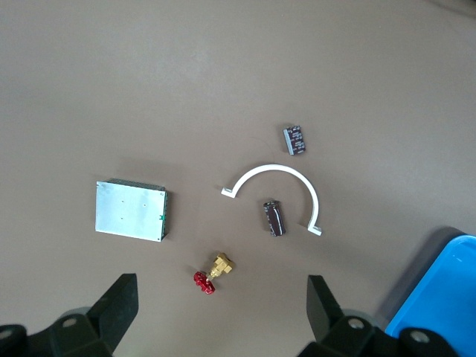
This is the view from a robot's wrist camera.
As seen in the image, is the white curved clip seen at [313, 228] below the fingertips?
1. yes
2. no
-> 2
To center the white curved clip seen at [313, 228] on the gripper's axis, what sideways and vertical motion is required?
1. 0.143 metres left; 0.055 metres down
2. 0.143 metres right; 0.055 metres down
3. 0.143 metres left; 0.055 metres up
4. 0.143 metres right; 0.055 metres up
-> 2
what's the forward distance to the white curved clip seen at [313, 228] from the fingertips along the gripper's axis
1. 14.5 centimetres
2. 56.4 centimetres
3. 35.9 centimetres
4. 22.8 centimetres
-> 3
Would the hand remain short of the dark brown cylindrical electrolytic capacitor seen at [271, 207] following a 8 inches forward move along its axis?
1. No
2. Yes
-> 2
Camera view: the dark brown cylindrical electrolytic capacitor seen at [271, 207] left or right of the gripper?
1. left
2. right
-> 2
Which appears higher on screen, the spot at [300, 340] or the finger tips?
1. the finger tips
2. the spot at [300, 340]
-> 1
